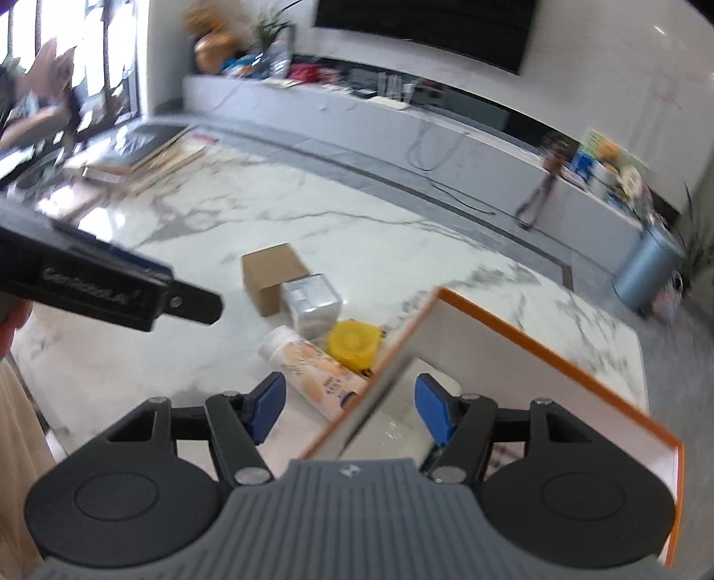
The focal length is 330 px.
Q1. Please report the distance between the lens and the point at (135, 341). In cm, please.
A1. 30.6 cm.

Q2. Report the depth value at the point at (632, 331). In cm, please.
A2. 44.5 cm.

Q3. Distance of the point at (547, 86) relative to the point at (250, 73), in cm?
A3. 182.0 cm.

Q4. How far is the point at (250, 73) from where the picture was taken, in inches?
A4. 70.7 in.

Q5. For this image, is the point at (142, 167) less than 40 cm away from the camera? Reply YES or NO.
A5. NO.

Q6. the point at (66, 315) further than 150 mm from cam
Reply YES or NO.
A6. YES.

